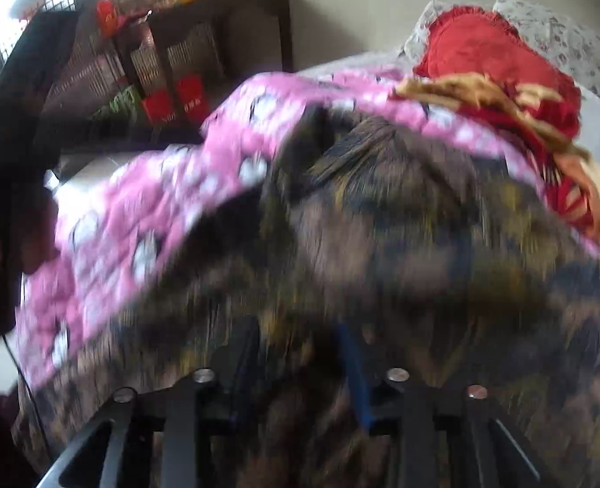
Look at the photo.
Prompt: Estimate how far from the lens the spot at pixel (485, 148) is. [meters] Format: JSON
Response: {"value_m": 0.209}

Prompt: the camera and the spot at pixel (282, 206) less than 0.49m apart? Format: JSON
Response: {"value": true}

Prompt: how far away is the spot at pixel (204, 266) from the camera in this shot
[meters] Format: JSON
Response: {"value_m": 0.186}

